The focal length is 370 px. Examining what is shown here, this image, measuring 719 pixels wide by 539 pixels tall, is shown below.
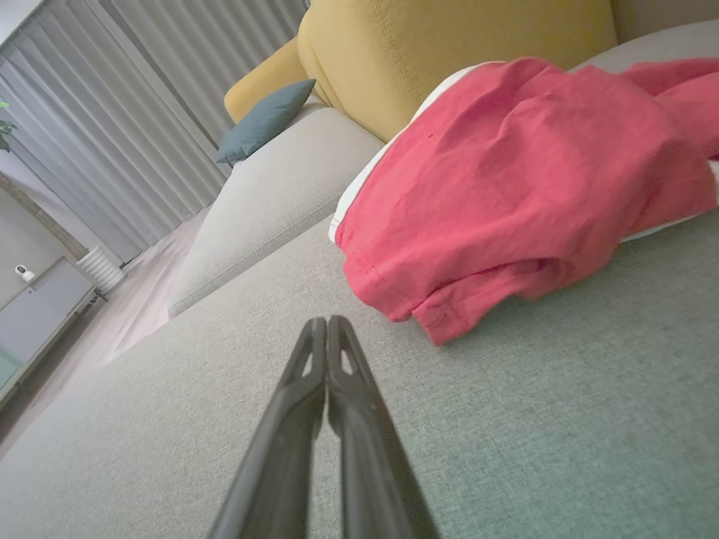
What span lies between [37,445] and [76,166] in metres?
3.99

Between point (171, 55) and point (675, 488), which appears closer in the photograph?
point (675, 488)

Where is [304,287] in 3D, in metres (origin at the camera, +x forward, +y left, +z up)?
(0.330, 0.050, -0.017)

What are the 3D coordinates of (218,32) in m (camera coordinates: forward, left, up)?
(3.222, 1.227, 2.060)

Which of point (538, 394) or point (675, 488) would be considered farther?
point (538, 394)

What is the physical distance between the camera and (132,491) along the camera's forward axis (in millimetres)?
240

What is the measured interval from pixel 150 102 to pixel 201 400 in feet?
12.74

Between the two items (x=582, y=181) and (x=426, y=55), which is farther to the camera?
(x=426, y=55)

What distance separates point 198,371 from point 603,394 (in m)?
0.29

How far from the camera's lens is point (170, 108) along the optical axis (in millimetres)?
3360

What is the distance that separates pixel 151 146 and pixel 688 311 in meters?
4.12

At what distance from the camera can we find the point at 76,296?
262.3 cm

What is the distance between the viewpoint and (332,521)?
0.519 ft

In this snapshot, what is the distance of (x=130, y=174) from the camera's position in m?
3.53

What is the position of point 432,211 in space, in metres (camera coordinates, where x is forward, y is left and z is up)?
(0.204, -0.038, 0.031)

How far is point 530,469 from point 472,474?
22 mm

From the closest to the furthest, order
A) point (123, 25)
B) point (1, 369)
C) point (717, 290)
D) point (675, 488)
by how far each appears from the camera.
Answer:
point (675, 488) < point (717, 290) < point (1, 369) < point (123, 25)

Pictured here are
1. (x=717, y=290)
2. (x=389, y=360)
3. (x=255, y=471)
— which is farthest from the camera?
(x=389, y=360)

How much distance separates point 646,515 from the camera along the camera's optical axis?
0.396ft

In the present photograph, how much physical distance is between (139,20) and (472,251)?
13.220 feet

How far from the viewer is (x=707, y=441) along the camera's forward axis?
0.13 meters

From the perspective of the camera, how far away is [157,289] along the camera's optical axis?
89.50 inches

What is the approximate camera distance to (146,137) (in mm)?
3423
